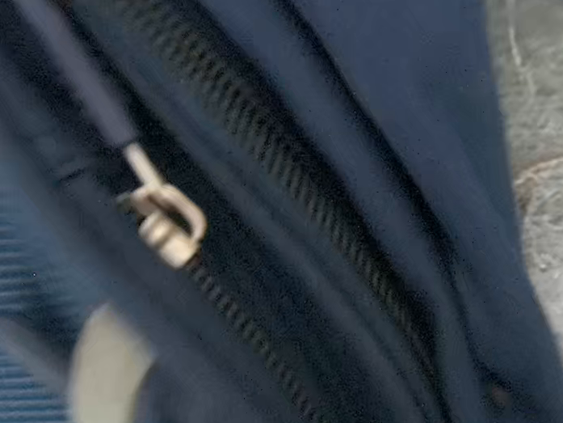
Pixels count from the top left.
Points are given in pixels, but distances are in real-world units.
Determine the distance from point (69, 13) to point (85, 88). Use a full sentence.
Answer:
A straight line from point (69, 13) to point (85, 88) would be 9 mm long.
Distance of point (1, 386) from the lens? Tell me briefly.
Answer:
The camera is separated from point (1, 386) by 104 mm.
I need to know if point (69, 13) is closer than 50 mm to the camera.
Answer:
Nope.
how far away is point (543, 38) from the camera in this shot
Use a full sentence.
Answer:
The distance from the camera to point (543, 38) comes out to 82 mm.
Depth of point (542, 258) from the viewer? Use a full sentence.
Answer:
The estimated depth of point (542, 258) from the camera is 91 mm.
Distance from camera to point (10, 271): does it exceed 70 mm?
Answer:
Yep.
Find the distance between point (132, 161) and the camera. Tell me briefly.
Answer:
The range from the camera to point (132, 161) is 78 mm.
